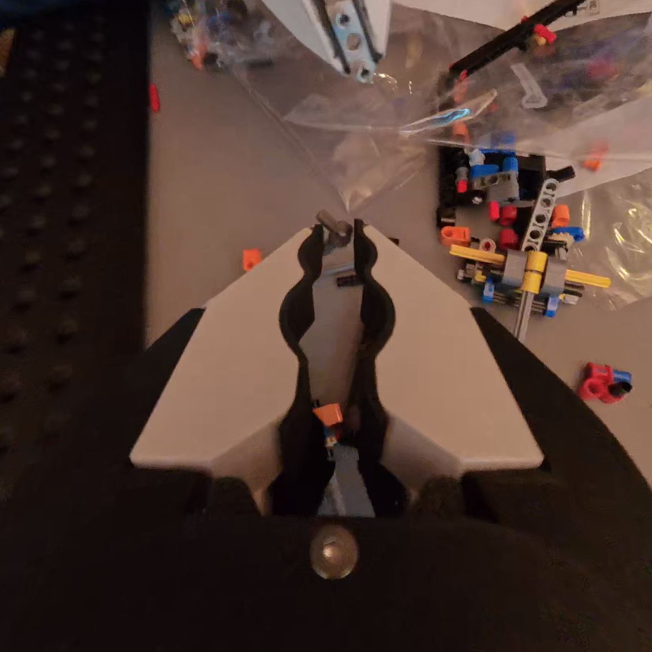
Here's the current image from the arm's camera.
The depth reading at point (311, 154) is 237 mm.
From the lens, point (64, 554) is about 58 mm away.
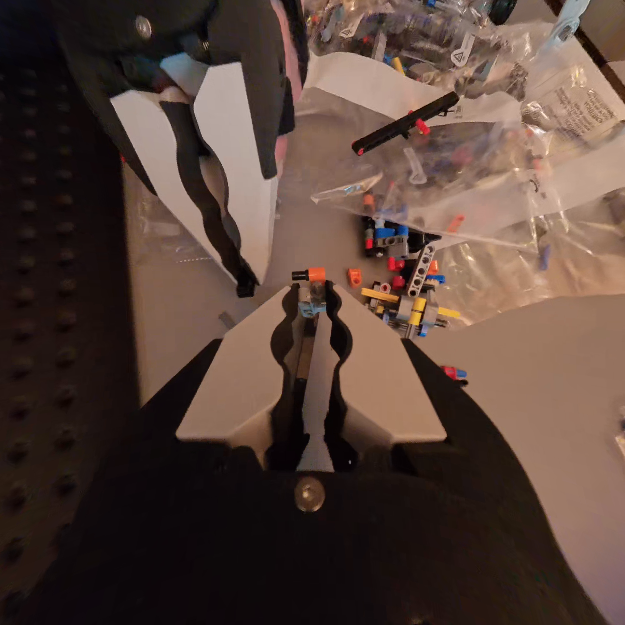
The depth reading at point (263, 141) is 112 mm.
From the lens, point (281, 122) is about 127 mm away.
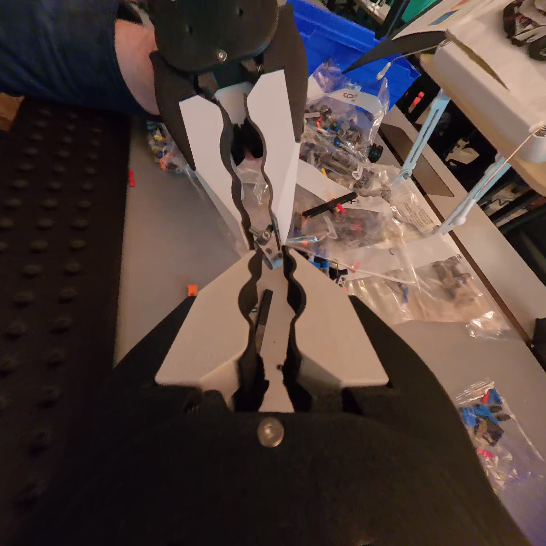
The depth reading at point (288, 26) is 130 mm.
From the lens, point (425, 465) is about 45 mm away.
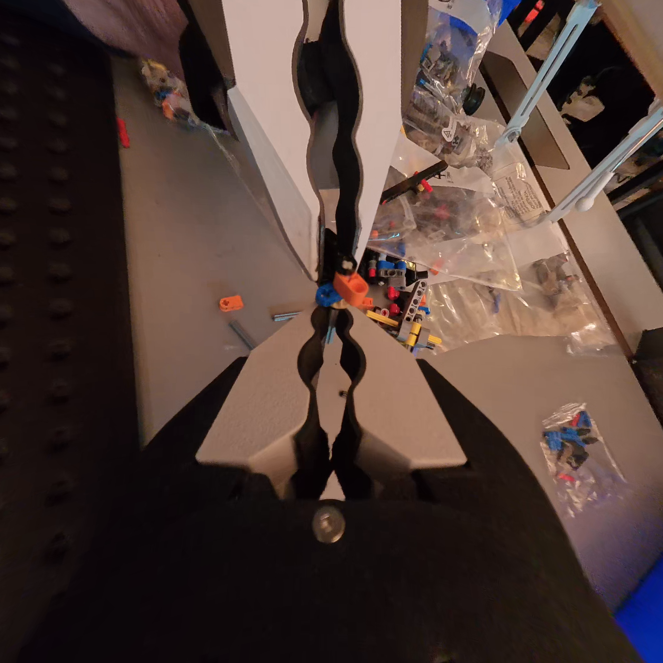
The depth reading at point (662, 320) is 398 mm.
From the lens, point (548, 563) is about 48 mm away.
